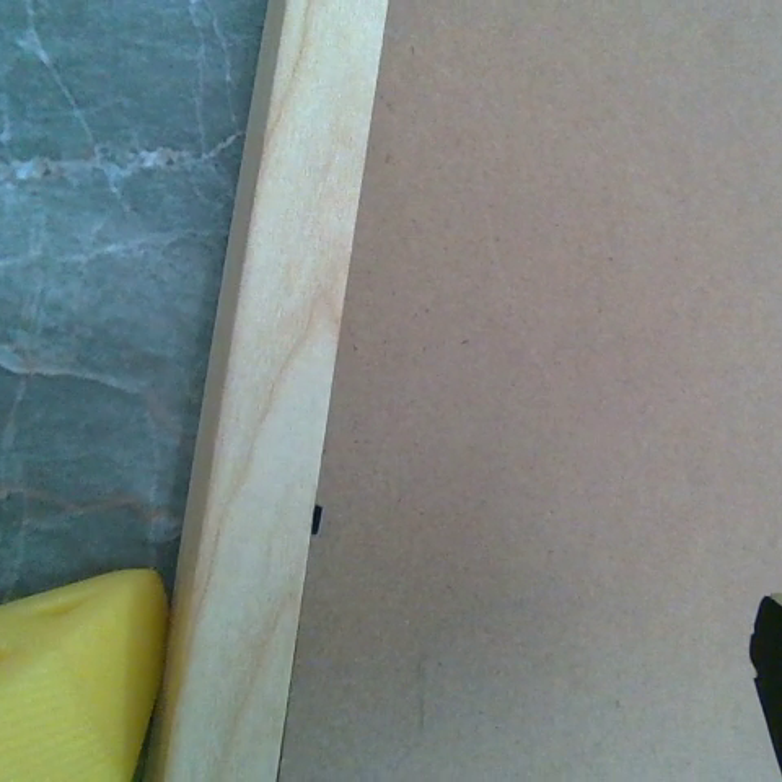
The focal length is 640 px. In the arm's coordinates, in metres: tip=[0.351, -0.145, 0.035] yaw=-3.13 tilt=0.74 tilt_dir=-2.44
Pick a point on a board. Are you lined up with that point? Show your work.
Board: at (660, 326)
Spot straight below the gripper: (390, 590)
Offset right in the picture: about 0.067 m
Offset up in the picture: about 0.048 m
Picture right, in the arm's axes = (cos(yaw), sin(yaw)) = (cos(-3.13), sin(-3.13)) = (-1.000, -0.012)
Picture up, in the arm's axes = (-sin(yaw), cos(yaw)) = (0.012, -1.000)
Move = offset right * picture right + offset up * picture up = 0.067 * (-1.000, -0.012) + 0.048 * (0.012, -1.000) = (-0.066, -0.049) m
Goal = tip + move = (0.351, -0.145) + (-0.066, -0.049) = (0.285, -0.194) m
Distance to move = sqrt((-0.066)^2 + (-0.049)^2) = 0.082 m
Lined up (within 0.02 m)? 0.082 >= 0.02, so no
